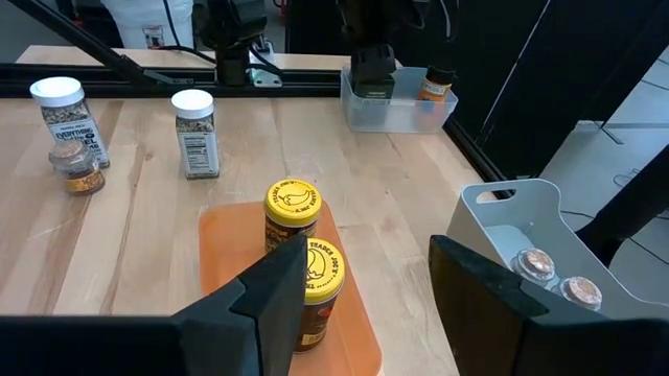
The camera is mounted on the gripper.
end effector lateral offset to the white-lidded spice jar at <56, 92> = left by 30.8 cm
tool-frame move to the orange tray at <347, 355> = left by 0.1 cm; down by 19.7 cm; forward by 14.2 cm
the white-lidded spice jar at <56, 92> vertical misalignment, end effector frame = up by 2.8 cm
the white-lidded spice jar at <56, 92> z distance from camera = 35.6 cm
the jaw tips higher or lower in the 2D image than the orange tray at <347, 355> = higher
